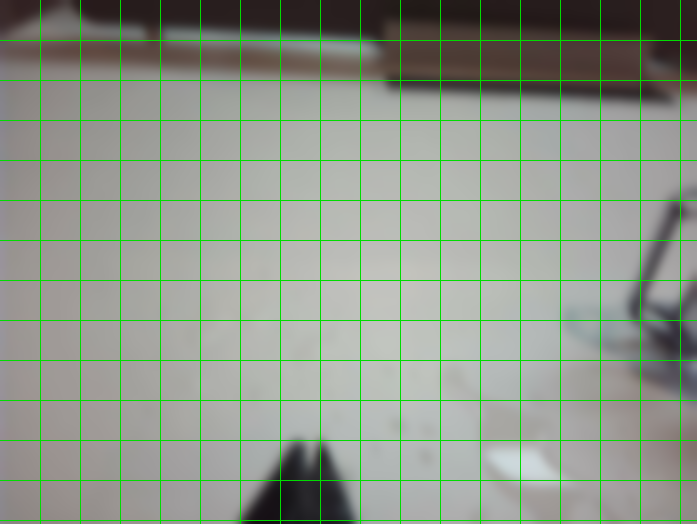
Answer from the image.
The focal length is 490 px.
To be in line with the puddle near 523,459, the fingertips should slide 85 mm right.
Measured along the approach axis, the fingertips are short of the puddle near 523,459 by 93 mm.
